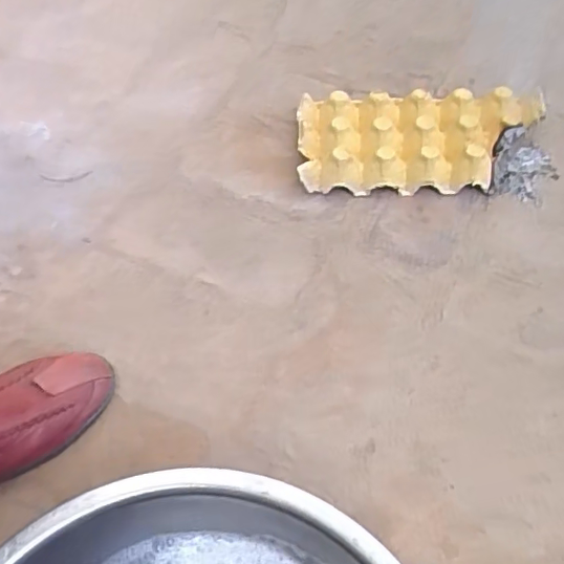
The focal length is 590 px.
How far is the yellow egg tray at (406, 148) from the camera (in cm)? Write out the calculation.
Edges: (296, 120), (544, 115)
Physical size: about 29.3 cm
Size in the image = sqrt((544 - 296)^2 + (120 - 115)^2) = 248 px
Depth = focal length * physical size / size in the image = 590 * 29.3 / 248 = 69.7 cm
